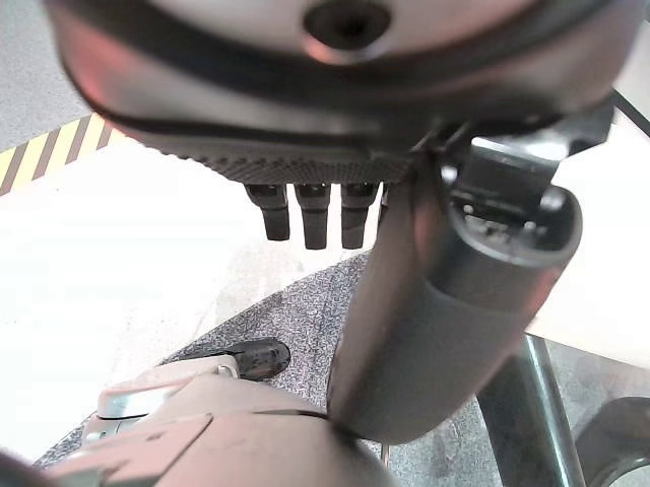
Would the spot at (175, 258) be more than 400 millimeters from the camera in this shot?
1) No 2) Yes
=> 2)
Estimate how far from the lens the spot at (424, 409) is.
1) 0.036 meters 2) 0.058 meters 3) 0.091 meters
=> 3)
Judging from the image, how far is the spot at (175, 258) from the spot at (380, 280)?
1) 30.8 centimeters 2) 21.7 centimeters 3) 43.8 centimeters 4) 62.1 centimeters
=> 4)
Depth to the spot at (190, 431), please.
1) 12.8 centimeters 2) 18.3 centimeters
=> 1)
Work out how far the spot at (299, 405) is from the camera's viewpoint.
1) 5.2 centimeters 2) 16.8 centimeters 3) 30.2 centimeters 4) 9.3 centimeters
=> 2)
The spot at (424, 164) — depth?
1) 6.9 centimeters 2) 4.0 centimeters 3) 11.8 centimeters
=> 1)
